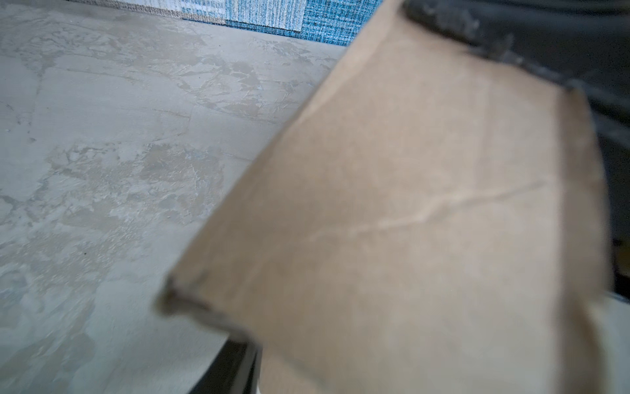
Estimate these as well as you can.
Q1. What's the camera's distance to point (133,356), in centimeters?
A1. 14.8

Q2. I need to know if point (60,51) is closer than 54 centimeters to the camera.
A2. yes

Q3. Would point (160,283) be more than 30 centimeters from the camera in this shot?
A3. no

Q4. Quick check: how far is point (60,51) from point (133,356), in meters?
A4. 0.310

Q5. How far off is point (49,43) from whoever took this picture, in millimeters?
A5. 248

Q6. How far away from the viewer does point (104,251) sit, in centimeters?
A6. 17.1

